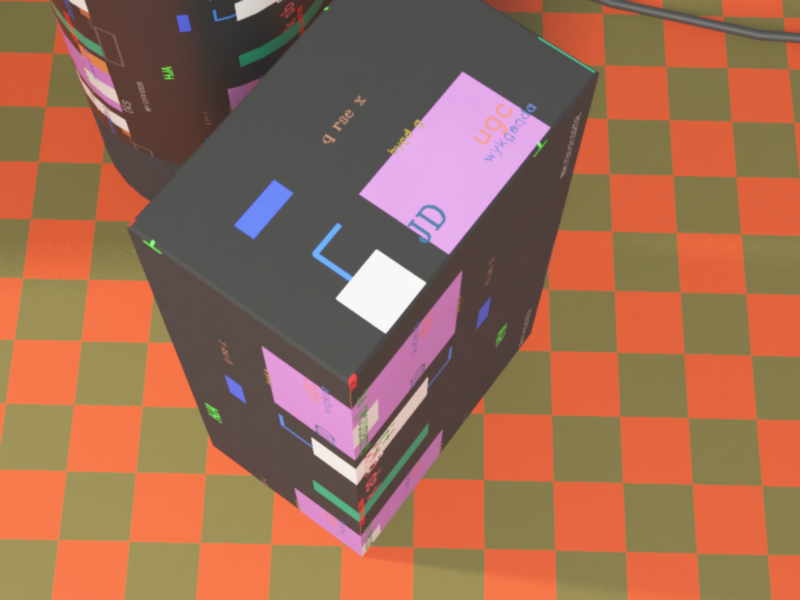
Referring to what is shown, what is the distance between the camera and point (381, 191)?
30.6 centimetres

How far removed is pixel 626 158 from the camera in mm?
496

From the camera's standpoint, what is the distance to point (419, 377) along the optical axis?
34.8 centimetres

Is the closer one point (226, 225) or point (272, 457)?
point (226, 225)

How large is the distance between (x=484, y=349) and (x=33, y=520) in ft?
0.51

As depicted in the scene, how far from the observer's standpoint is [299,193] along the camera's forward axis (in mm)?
305

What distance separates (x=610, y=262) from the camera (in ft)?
1.58

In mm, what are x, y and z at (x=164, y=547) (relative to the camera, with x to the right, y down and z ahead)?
(-74, 78, 441)

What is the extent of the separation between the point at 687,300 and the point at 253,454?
159 mm

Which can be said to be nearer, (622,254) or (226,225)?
(226,225)

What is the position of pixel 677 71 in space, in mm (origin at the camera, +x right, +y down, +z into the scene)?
(101, -84, 510)

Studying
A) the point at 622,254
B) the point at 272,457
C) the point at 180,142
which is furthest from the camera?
the point at 622,254

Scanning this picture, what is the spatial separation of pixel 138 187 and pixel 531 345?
0.478 ft

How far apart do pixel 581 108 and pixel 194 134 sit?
5.87 inches

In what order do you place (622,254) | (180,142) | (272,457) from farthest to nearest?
(622,254) → (180,142) → (272,457)

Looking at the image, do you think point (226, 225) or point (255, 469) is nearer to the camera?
point (226, 225)

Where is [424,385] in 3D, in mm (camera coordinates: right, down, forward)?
(6, 22, 360)

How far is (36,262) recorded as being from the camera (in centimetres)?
47.9

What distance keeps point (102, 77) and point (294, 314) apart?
0.15 meters

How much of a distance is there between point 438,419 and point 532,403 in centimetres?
6.0

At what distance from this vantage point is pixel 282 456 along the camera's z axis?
1.291 feet

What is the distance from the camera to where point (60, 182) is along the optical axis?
0.49 metres

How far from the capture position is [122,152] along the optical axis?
463 mm
